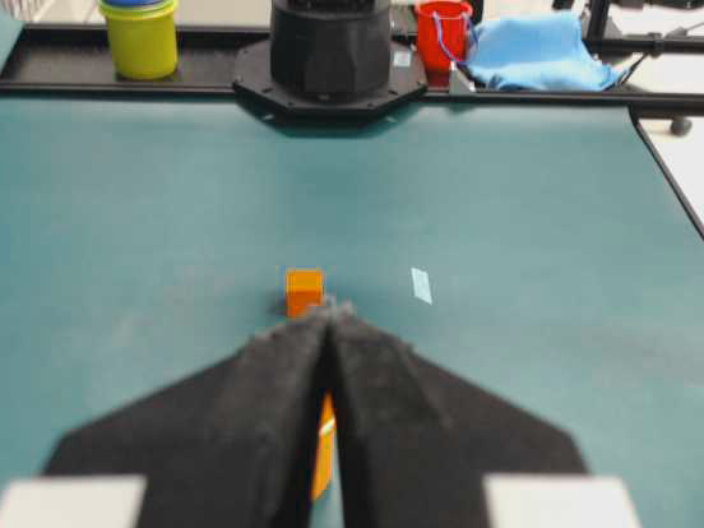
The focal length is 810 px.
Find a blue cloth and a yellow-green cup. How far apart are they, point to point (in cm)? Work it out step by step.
Blue cloth: at (542, 51), depth ~ 101.4 cm
Yellow-green cup: at (142, 35), depth ~ 94.1 cm
Offset across the image ~ 48.5 cm
Depth offset = 101.4 - 94.1 = 7.3 cm
Distance = sqrt(offset across the image**2 + depth offset**2) = sqrt(48.5**2 + 7.3**2) = 49.0 cm
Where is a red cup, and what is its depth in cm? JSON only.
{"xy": [443, 32], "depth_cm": 103.0}
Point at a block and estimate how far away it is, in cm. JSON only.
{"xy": [304, 291], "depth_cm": 57.3}
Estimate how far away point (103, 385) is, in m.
0.519
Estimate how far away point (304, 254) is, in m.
0.659
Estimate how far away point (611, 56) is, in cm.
112.0
